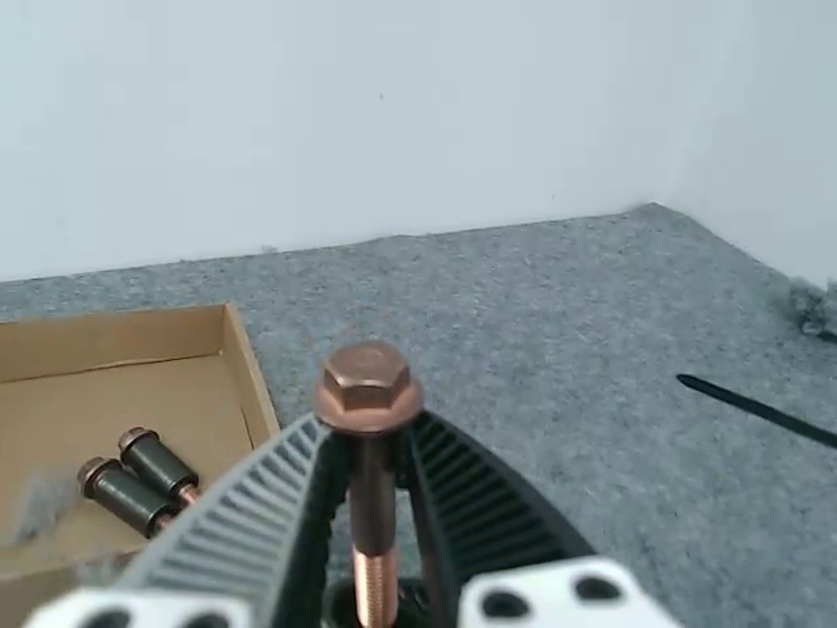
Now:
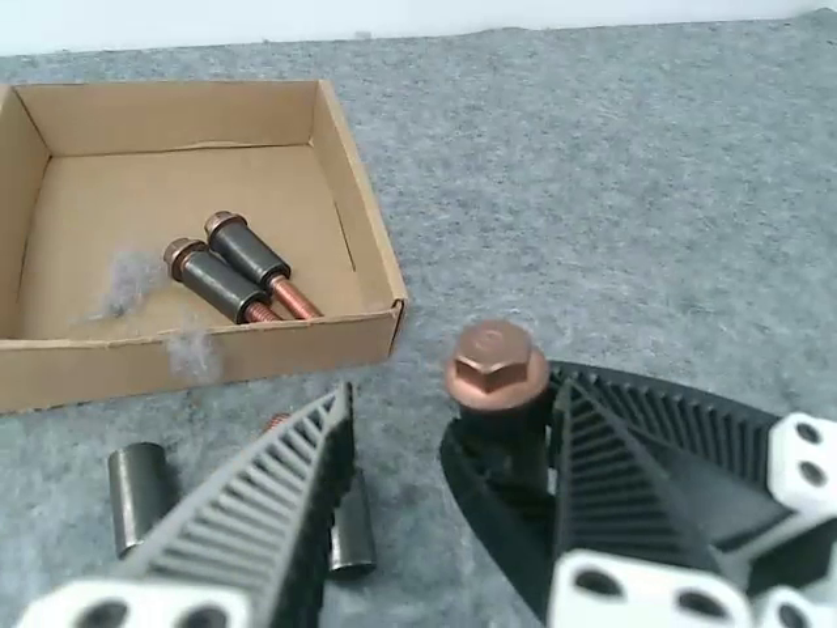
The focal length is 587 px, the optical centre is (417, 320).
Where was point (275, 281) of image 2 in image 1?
[183, 491]
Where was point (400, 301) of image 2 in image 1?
hidden
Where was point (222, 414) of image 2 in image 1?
out of view
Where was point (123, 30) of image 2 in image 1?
[50, 261]
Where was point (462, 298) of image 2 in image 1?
hidden
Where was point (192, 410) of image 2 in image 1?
hidden
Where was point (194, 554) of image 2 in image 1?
on the gripper
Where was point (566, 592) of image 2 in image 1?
on the gripper
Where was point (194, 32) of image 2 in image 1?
[116, 257]
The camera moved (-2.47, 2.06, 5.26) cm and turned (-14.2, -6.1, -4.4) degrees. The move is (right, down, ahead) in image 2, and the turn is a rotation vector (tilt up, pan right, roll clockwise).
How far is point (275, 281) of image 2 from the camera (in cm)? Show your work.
Same point in image 1: (183, 491)
Lens distortion: small
Corrected for the turn = (183, 491) rotated by (14.2, 6.1, 4.4) degrees = (254, 323)
Disparity in y = 323 - 281 = 42 px
Pixels from centre = 323 - 320 = 3 px
Depth = (focal length * move down - pixels from centre * move ahead) / disparity = (587 * 2.06 - 3 * 5.26) / 42 = (1209.22 - 15.78) / 42 = 1193.44 / 42 = 28.4 cm
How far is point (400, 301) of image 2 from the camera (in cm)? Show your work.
Same point in image 1: hidden, so can't triangulate
Depth ≈ 25.5 cm
